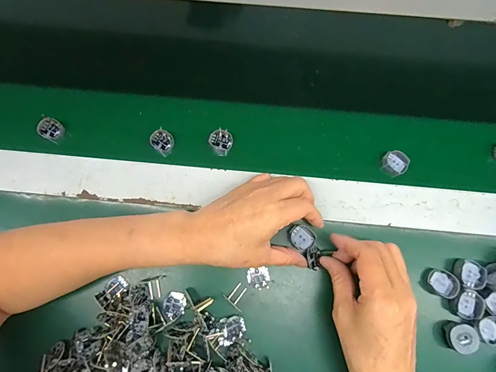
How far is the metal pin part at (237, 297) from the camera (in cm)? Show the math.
Opposite edges: (222, 294), (241, 312)
Physical size ≈ 2.7 cm
Apparent size = √((241 − 222)² + (312 − 294)²) = 26 px
Focal length ≈ 300 px
Distance from the camera = focal length × physical size / apparent size = 300 × 2.7 / 26 = 31.2 cm
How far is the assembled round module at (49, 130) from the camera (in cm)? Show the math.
Opposite edges: (37, 122), (63, 135)
Physical size ≈ 3.6 cm
Apparent size = √((63 − 37)² + (135 − 122)²) = 29 px
Distance from the camera = focal length × physical size / apparent size = 300 × 3.6 / 29 = 37.2 cm
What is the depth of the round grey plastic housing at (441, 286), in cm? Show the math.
Opposite edges: (428, 273), (458, 293)
Physical size ≈ 3.9 cm
Apparent size = √((458 − 428)² + (293 − 273)²) = 36 px
Distance from the camera = focal length × physical size / apparent size = 300 × 3.9 / 36 = 32.5 cm
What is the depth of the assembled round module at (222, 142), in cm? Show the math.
Opposite edges: (213, 131), (229, 150)
Physical size ≈ 3.2 cm
Apparent size = √((229 − 213)² + (150 − 131)²) = 25 px
Distance from the camera = focal length × physical size / apparent size = 300 × 3.2 / 25 = 38.4 cm
